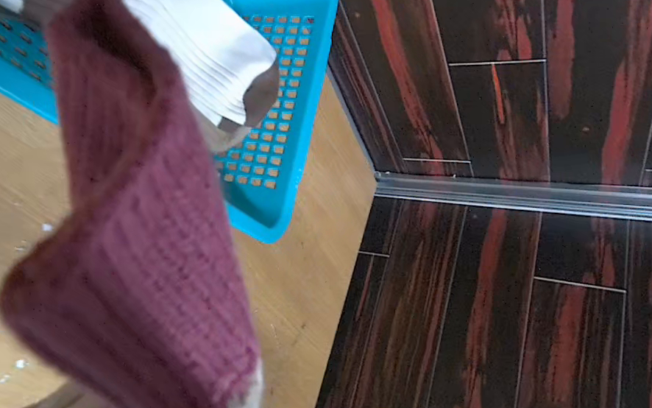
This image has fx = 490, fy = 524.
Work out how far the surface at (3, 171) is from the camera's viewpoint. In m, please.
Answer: About 0.297 meters.
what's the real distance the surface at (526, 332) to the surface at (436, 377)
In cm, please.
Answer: My estimate is 14.7 centimeters.
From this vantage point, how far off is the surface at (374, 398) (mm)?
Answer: Depth: 851 millimeters.
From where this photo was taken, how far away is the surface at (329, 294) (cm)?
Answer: Estimated at 83.1 centimeters.
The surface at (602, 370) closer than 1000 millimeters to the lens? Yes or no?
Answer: Yes
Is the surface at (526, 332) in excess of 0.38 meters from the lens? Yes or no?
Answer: Yes
